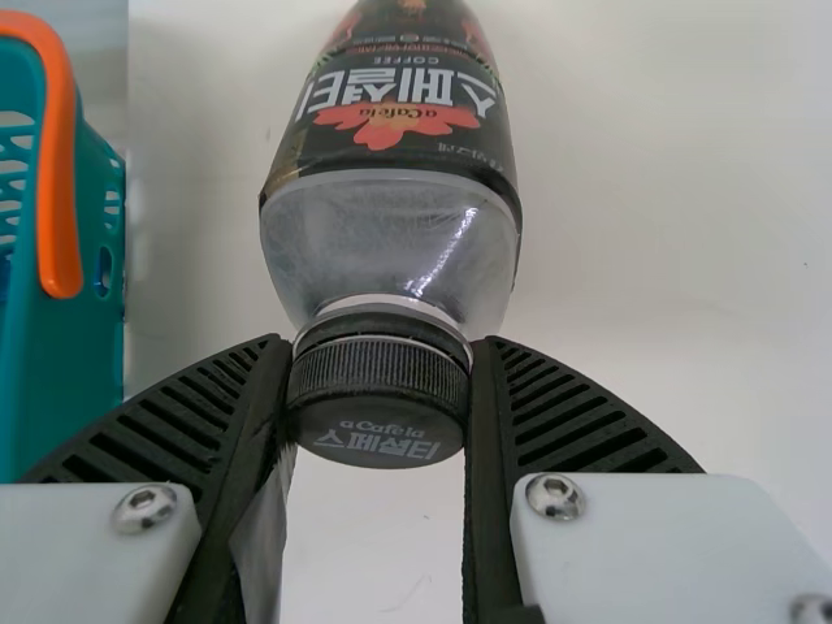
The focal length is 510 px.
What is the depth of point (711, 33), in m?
0.231
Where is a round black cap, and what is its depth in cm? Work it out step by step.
Location: (373, 402)
Endpoints: (287, 401), (467, 401)
Size in the image = 467 - 287 = 180 px
Physical size: about 3.6 cm
Depth = focal length * physical size / size in the image = 510 * 3.6 / 180 = 10.2 cm
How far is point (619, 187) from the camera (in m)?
0.219
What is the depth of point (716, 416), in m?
0.199
